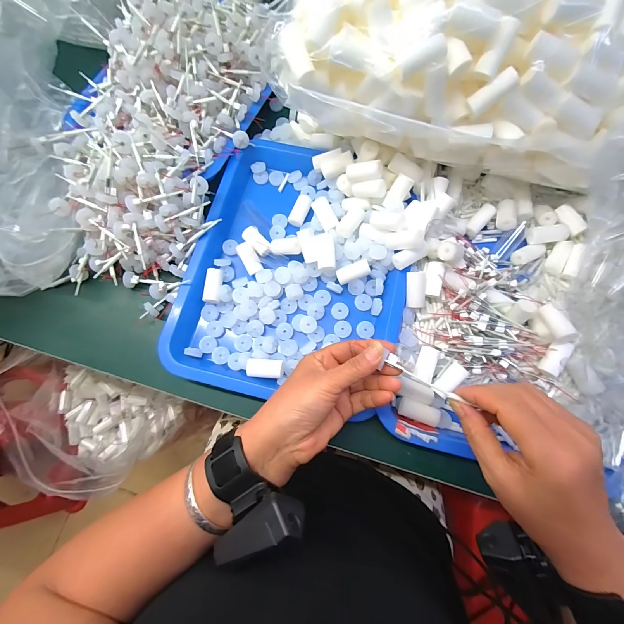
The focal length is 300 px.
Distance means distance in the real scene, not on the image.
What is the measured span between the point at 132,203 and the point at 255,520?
34.2 cm

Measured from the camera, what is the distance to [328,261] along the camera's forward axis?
0.353 m

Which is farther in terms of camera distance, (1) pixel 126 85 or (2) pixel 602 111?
(1) pixel 126 85

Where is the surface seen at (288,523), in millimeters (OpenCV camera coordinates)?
(-16, 147, 207)

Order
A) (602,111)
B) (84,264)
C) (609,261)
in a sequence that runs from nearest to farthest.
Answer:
(602,111), (609,261), (84,264)

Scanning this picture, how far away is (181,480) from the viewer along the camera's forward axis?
246 millimetres

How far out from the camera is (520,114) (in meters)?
0.288

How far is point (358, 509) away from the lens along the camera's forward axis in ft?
1.200

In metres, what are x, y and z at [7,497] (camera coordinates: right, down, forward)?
(-1.077, 0.658, 1.054)

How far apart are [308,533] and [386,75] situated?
42.6 cm

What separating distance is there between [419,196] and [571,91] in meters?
0.152

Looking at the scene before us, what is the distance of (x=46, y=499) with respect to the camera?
817 mm

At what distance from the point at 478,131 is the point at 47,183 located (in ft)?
1.719

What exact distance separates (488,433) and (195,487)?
0.761 ft

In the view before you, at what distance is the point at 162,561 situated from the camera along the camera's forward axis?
0.731 feet

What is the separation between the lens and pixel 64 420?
0.681 meters

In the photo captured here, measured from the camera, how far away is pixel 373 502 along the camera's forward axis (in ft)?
1.287

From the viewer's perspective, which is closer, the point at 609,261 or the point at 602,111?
the point at 602,111

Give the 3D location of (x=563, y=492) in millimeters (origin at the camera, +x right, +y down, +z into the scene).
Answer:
(156, 111, 184)

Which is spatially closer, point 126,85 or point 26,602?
point 26,602

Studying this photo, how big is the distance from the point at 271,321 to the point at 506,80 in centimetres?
33.0

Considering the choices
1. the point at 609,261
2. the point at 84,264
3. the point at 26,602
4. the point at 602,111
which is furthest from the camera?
the point at 84,264

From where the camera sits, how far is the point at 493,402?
0.213 m
